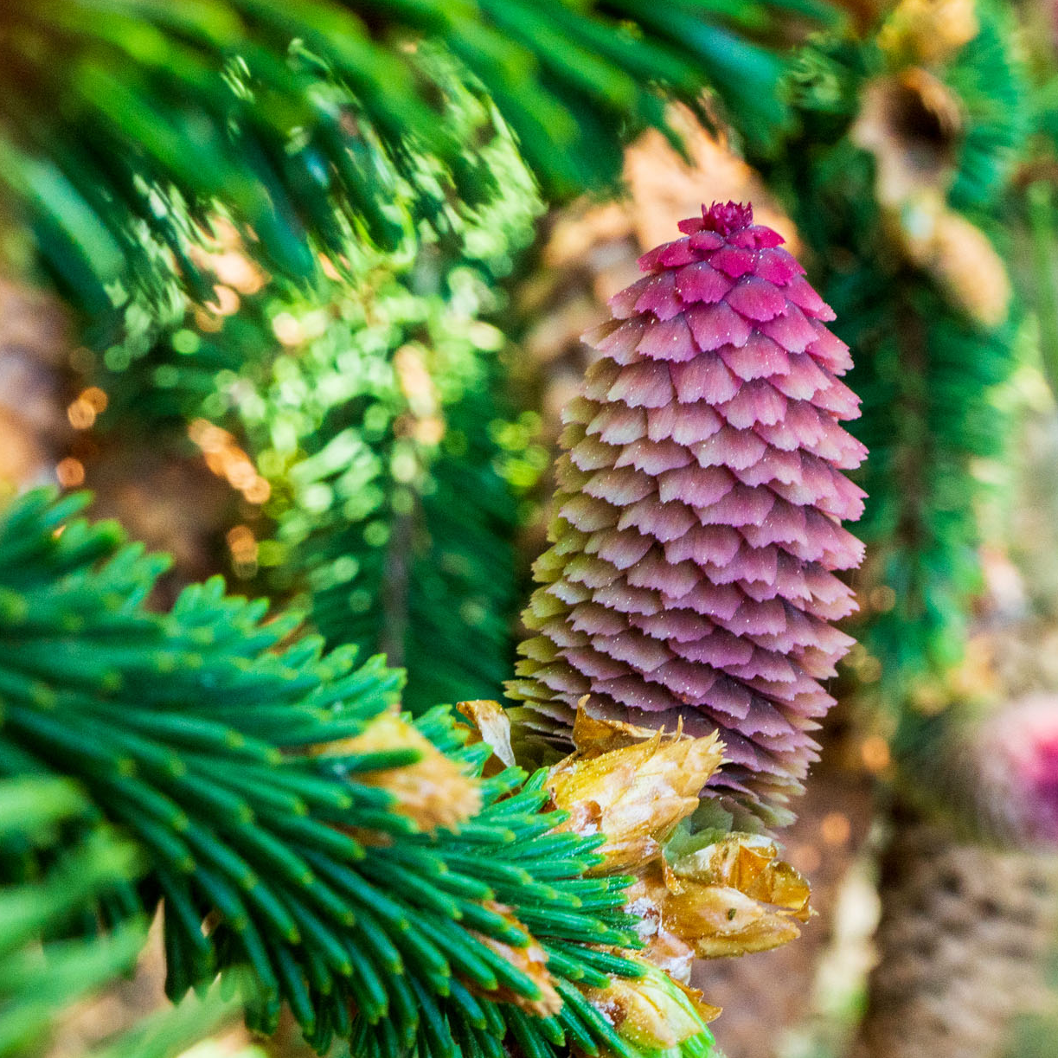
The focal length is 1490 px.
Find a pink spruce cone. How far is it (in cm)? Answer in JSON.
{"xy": [704, 513], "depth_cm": 12.1}
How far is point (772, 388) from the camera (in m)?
0.121
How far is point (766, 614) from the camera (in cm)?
12.1
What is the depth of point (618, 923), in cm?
12.0
